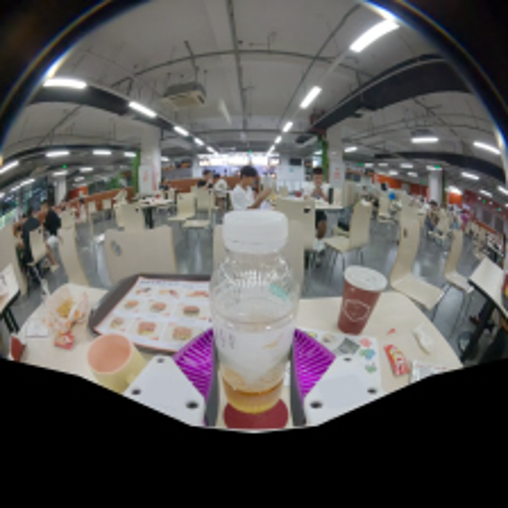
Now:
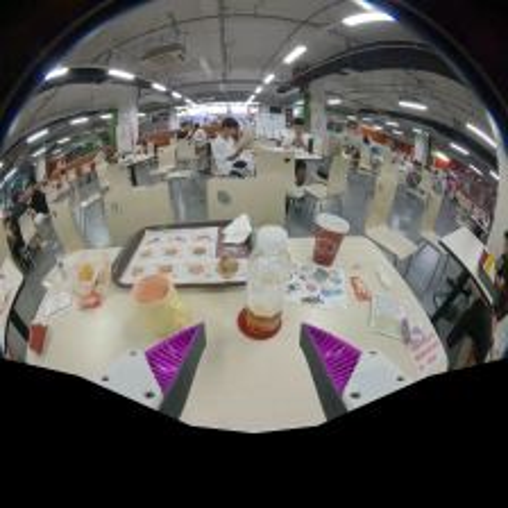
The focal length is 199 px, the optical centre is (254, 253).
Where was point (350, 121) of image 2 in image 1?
[367, 168]
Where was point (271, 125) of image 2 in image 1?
[291, 178]
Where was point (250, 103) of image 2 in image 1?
[270, 154]
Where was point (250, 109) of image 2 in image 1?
[271, 161]
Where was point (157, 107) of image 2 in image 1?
[180, 153]
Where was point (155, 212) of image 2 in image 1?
[155, 257]
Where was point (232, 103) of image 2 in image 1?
[253, 154]
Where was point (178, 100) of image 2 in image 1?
[200, 148]
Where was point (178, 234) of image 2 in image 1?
[172, 287]
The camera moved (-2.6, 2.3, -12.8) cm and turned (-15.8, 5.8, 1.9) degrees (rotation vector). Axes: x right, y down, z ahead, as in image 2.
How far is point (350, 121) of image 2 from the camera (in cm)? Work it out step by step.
In image 1: (367, 168)
Lens distortion: too large to triangulate
Estimated depth ≈ 576.2 cm
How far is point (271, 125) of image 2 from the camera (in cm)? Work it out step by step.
In image 1: (291, 178)
Lens distortion: too large to triangulate
Estimated depth ≈ 655.1 cm
